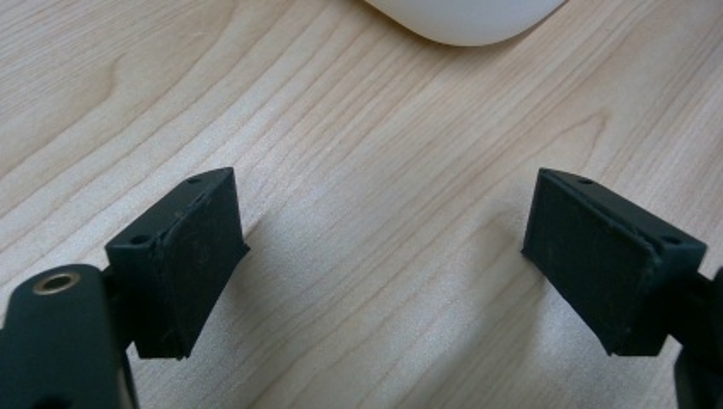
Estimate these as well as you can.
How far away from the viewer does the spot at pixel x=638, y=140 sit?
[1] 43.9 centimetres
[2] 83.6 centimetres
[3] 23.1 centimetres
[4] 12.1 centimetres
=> 4
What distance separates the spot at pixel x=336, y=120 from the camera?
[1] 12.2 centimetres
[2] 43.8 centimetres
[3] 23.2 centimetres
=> 1
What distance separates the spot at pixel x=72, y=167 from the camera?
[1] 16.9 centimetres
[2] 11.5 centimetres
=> 2
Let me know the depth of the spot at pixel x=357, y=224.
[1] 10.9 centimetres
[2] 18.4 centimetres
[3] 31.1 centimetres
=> 1
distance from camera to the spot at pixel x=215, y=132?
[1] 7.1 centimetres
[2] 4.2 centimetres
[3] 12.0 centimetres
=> 3
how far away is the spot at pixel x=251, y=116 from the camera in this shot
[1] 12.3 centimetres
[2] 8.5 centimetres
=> 1
